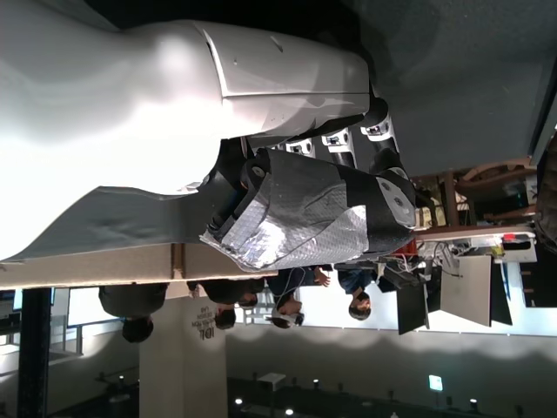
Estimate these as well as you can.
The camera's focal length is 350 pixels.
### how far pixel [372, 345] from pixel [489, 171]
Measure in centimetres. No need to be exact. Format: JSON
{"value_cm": 278}

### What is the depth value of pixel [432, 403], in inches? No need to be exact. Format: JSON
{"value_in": 145}

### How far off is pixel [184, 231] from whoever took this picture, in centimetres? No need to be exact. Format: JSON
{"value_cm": 25}

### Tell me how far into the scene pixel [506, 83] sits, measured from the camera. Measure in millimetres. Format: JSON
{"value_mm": 189}

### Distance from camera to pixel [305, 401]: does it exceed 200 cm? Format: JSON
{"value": true}

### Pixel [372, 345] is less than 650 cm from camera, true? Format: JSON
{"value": true}

